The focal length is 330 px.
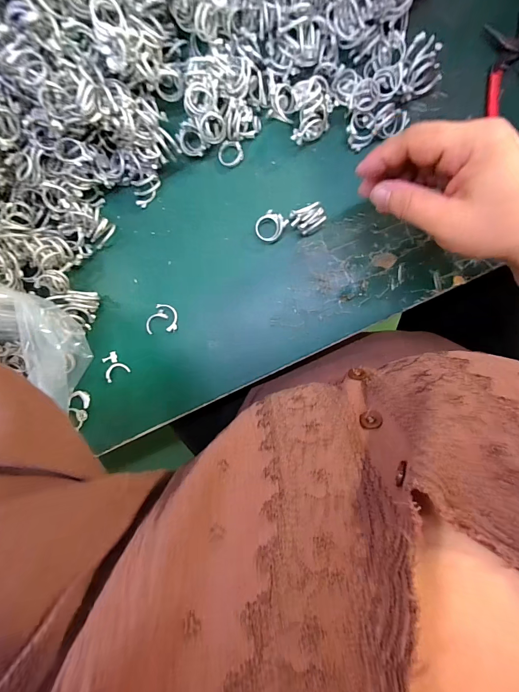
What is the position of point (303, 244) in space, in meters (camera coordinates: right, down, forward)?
(0.041, -0.094, 0.299)

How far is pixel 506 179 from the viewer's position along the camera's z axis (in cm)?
17.2

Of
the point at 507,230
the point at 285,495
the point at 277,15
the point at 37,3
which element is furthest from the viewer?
the point at 277,15

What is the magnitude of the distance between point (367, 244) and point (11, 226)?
0.315 metres

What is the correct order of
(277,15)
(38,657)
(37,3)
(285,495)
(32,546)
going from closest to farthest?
1. (38,657)
2. (32,546)
3. (285,495)
4. (37,3)
5. (277,15)

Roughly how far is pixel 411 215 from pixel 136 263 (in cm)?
23.9

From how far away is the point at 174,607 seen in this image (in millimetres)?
117

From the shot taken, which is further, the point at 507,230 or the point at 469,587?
the point at 507,230

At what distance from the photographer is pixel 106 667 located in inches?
3.77

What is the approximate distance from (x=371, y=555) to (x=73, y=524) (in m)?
0.126

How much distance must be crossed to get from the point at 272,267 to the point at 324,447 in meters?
0.185

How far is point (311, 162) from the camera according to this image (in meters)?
0.298

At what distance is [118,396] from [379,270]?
27.1 centimetres

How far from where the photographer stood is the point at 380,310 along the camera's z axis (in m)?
0.295

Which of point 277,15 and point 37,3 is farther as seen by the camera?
point 277,15

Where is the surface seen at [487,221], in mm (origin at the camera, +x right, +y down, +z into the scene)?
(128, -70, 181)

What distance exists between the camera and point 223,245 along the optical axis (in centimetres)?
30.8

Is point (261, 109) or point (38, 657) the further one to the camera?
point (261, 109)

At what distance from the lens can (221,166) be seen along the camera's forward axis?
0.991ft

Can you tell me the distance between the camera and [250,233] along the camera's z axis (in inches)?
12.02

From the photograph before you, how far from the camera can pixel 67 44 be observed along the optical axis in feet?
0.800

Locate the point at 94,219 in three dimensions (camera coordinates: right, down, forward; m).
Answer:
(-0.145, -0.112, 0.291)

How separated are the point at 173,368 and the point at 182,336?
0.032 meters
